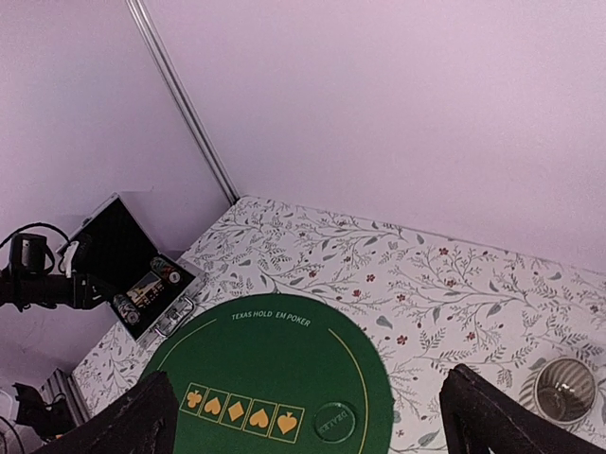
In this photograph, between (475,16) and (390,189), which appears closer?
(475,16)

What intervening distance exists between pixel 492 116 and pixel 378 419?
1.453 feet

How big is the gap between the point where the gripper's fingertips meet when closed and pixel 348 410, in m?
0.369

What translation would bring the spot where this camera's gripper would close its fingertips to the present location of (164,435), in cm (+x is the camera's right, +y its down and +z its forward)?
(-4.7, 1.6, -1.1)

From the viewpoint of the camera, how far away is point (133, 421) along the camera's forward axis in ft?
0.222

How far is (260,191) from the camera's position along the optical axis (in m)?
0.891

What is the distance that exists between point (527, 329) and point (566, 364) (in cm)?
11.7

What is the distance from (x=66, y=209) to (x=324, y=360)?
0.658 meters

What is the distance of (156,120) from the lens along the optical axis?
75.1cm

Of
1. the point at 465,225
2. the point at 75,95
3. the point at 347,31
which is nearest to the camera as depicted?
the point at 347,31

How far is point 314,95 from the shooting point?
0.547 metres

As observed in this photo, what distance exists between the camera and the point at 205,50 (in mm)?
618

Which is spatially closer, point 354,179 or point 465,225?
point 465,225

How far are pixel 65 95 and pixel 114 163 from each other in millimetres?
212

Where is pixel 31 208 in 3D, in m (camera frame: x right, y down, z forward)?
(-0.617, -0.038, 0.549)

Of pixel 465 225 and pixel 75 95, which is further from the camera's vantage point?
pixel 75 95

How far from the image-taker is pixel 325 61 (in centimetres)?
48.2

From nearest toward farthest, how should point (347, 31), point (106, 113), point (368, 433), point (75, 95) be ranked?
point (368, 433) → point (347, 31) → point (75, 95) → point (106, 113)

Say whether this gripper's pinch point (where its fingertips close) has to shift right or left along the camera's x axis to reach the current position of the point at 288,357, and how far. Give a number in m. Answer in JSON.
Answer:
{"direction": "left", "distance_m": 0.028}

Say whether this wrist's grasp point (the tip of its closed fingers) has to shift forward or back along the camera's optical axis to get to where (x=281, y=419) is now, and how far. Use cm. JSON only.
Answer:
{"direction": "forward", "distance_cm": 32.4}

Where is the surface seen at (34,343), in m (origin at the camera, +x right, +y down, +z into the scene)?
(-0.683, 0.300, 0.579)

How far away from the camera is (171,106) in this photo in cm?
77.4

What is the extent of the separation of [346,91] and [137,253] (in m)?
0.643

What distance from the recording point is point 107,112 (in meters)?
0.645

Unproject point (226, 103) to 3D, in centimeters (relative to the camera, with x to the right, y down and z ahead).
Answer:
(-18.2, -28.6, 70.8)

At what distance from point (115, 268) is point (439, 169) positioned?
2.512ft

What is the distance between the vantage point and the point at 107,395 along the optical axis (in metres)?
0.530
